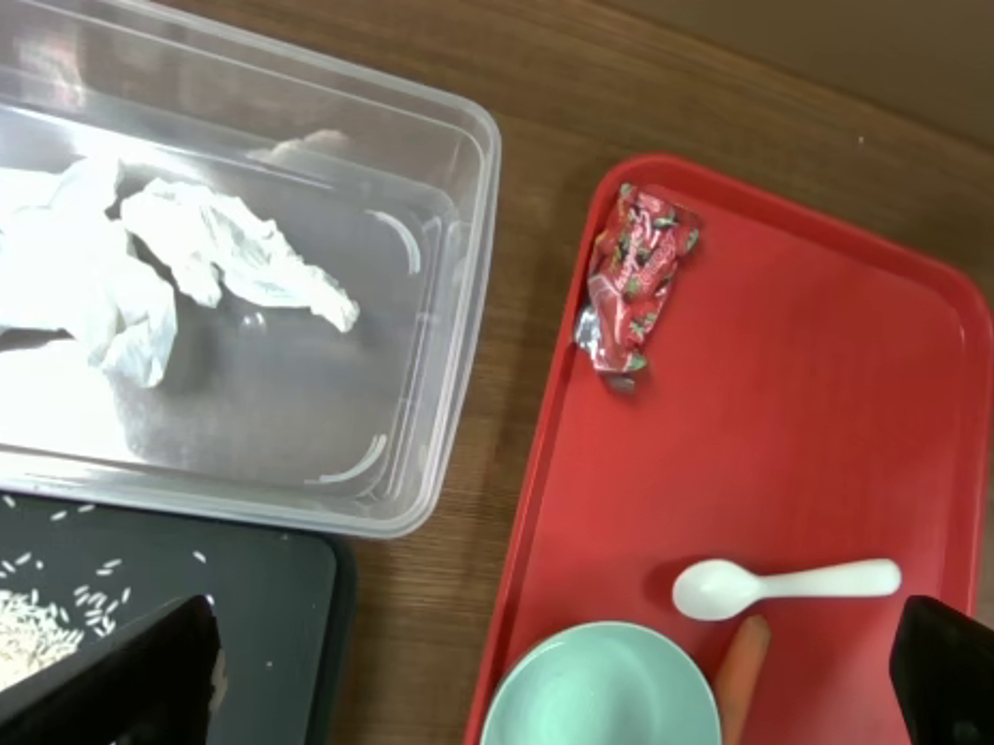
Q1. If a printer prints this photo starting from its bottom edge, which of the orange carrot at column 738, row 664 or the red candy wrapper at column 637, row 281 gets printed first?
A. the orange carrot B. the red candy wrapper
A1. A.

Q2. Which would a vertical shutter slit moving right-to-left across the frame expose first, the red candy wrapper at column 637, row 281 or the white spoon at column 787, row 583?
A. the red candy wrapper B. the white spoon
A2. B.

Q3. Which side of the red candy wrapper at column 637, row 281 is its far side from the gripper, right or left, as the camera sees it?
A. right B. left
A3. A.

